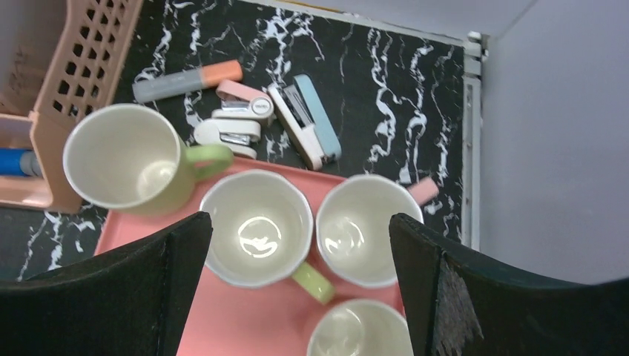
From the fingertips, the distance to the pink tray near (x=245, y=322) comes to twenty-one centimetres.
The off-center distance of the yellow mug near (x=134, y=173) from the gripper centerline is seventeen centimetres to the left.
